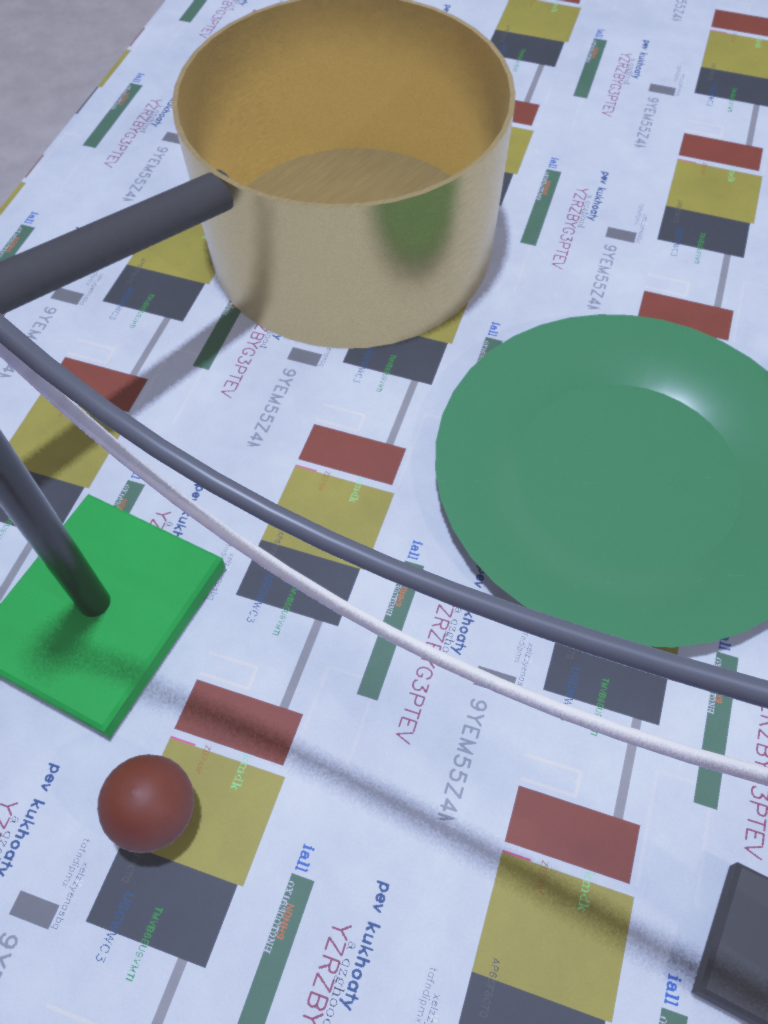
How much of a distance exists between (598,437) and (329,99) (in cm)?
31.4

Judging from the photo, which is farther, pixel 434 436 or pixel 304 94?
pixel 304 94

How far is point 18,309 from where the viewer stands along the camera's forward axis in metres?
0.587

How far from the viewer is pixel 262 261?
517 millimetres

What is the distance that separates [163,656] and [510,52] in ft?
1.859

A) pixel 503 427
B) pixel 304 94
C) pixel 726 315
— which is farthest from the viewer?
pixel 304 94

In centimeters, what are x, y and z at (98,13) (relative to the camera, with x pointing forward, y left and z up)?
(235.9, 76.1, 132.9)

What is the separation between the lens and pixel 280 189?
0.638m

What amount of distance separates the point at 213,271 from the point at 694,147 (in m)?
0.370

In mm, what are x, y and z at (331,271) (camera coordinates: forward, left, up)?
(507, 30, 138)

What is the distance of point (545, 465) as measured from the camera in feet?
1.690

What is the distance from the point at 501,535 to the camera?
0.484 m

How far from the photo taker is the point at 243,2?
765 mm

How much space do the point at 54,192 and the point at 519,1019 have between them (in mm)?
602

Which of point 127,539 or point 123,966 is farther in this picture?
point 127,539

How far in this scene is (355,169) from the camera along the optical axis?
0.648 metres

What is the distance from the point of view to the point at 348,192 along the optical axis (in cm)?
63.5
